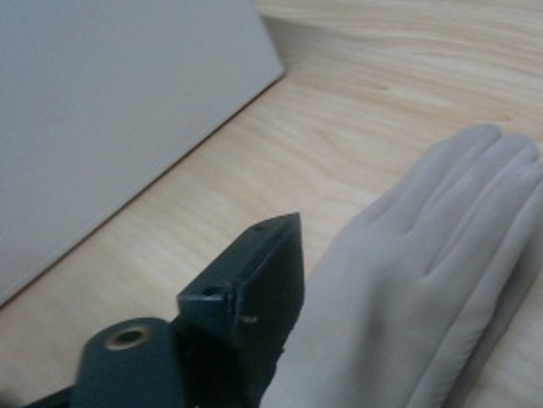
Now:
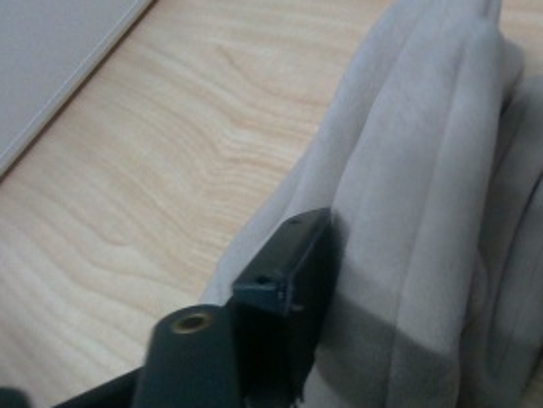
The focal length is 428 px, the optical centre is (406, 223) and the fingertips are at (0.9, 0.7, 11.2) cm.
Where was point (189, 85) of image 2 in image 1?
[292, 148]
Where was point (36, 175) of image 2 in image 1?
[171, 193]
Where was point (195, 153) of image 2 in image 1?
[298, 191]
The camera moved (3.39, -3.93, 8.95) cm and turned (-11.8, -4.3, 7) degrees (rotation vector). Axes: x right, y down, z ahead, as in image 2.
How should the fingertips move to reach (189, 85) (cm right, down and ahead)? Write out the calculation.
In image 1: (292, 148)
Lens distortion: small
With the camera's turn undone = (292, 148) rotated by (11.8, 4.3, -7) degrees = (306, 68)
Parallax in x = 306 - 189 = 117 px
Pixels from centre = 306 - 406 = -100 px
Depth = (focal length * move right - pixels from centre * move ahead) / parallax = (428 * 3.39 - (-100) * 8.95) / 117 = (1450.92 - (-895)) / 117 = 2345.92 / 117 = 20.1 cm
Right of the camera ≈ -10.4 cm
Down from the camera ≈ -6.5 cm
Offset = (right, down, depth) - fingertips = (-10.4, -6.5, 20.1) - (0.9, 0.7, 11.2) = (-11.3, -7.2, 8.9) cm
Between the fingers? no
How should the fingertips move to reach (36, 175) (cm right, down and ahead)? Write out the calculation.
In image 1: (171, 193)
Lens distortion: small
With the camera's turn undone = (171, 193) rotated by (11.8, 4.3, -7) degrees = (198, 132)
Parallax in x = 198 - 36 = 162 px
Pixels from centre = 198 - 406 = -208 px
Depth = (focal length * move right - pixels from centre * move ahead) / parallax = (428 * 3.39 - (-208) * 8.95) / 162 = (1450.92 - (-1861.6)) / 162 = 3312.52 / 162 = 20.4 cm
Right of the camera ≈ -17.9 cm
Down from the camera ≈ -2.3 cm
Offset = (right, down, depth) - fingertips = (-17.9, -2.3, 20.4) - (0.9, 0.7, 11.2) = (-18.8, -3.0, 9.2) cm
Between the fingers? no
